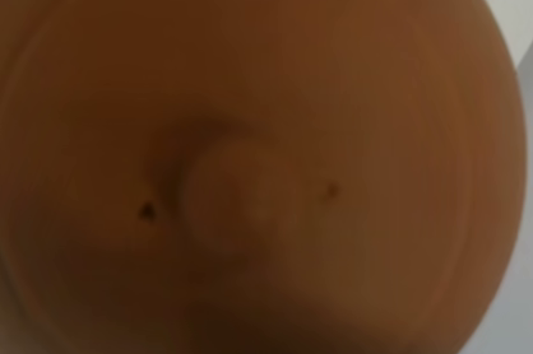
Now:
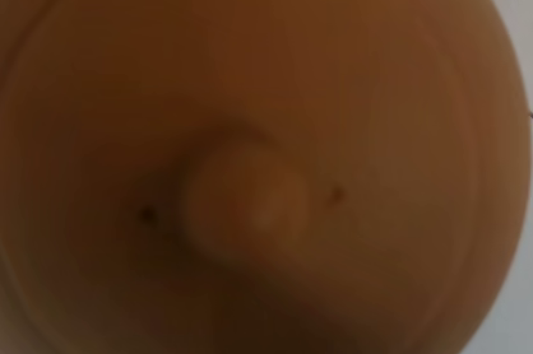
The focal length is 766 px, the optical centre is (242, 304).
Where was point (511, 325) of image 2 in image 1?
out of view
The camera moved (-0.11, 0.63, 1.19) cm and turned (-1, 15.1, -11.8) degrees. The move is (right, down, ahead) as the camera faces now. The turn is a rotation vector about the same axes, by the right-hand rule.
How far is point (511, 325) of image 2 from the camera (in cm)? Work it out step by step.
Match in image 1: out of view, so can't triangulate
Estimated depth ≈ 41.4 cm
